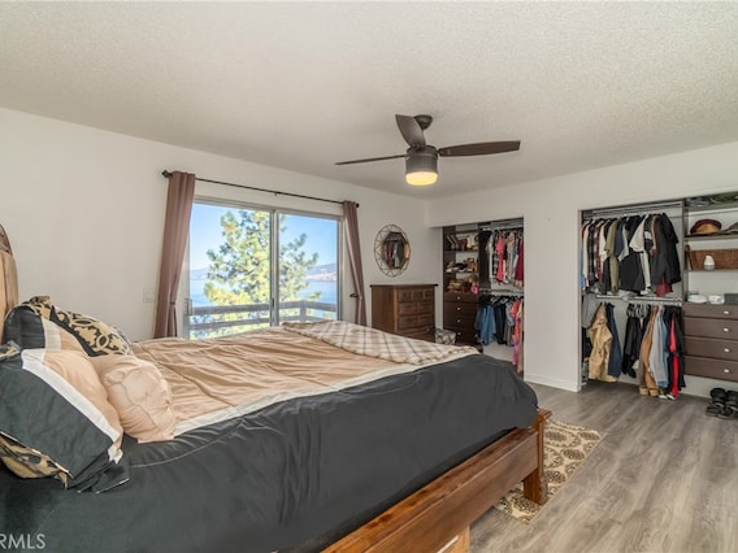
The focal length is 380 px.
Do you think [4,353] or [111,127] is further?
[111,127]

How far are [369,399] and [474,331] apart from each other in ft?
13.8

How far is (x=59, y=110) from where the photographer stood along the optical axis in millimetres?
2674

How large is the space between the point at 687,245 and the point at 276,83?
4.16 metres

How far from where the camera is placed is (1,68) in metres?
2.11

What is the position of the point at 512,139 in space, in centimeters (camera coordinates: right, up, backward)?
(121, 116, -316)

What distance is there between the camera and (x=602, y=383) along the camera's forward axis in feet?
14.4

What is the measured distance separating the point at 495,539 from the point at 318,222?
11.6 ft

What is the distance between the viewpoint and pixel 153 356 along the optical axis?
7.12 feet

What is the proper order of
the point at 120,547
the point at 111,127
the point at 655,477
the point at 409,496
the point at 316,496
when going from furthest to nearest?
the point at 111,127 → the point at 655,477 → the point at 409,496 → the point at 316,496 → the point at 120,547

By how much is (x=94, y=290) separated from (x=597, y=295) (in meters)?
5.13

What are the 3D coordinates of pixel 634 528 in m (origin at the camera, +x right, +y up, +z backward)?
(1.33, -1.27, -1.88)

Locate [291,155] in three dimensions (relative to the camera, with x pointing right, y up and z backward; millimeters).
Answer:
(-741, 1164, -3607)

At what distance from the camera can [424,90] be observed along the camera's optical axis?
7.55 ft

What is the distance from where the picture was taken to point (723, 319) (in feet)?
11.1

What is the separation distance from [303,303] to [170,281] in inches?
57.8

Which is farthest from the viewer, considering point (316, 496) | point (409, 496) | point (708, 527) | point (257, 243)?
point (257, 243)

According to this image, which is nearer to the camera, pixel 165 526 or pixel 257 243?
pixel 165 526

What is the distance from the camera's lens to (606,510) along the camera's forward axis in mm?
2020

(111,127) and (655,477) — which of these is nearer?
(655,477)

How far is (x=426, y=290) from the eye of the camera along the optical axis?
5.06 metres

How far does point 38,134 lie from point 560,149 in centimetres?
423

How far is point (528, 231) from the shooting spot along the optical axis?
4.63m
